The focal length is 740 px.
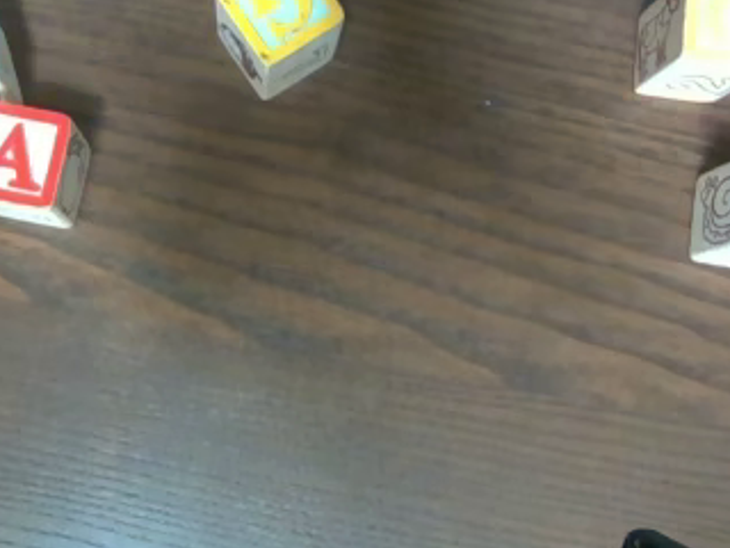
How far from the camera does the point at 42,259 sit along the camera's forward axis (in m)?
0.24

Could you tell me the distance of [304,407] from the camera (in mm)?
245

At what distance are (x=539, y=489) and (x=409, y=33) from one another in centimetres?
16.2

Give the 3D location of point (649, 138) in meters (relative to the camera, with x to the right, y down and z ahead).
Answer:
(0.096, -0.046, 0.276)

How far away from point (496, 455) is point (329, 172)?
11.0 cm

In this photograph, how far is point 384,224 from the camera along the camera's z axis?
10.14 inches

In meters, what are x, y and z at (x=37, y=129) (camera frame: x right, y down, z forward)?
(-0.099, -0.044, 0.213)

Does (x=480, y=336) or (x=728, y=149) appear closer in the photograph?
(x=480, y=336)

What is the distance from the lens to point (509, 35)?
0.27 m

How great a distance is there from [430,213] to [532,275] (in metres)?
0.04

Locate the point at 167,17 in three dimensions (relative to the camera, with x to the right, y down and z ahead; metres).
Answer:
(-0.069, -0.090, 0.255)

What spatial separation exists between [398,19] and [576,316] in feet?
0.39

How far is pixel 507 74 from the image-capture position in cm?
27.2

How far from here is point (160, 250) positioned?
24.4cm

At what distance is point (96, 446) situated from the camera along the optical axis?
23.3cm

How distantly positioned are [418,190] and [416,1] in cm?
6.8

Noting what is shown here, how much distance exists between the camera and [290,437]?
0.799ft

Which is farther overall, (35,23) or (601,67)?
(601,67)

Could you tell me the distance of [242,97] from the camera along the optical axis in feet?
0.84

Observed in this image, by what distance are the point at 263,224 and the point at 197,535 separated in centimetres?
10.6
